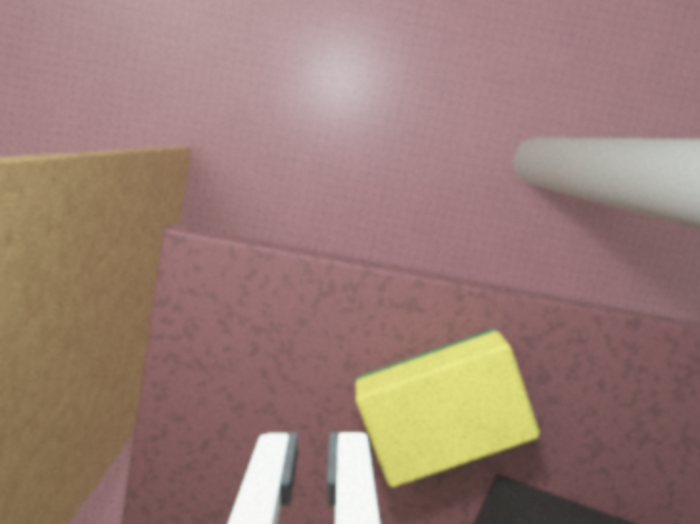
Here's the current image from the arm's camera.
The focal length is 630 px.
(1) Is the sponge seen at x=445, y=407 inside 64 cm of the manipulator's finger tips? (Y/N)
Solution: Y
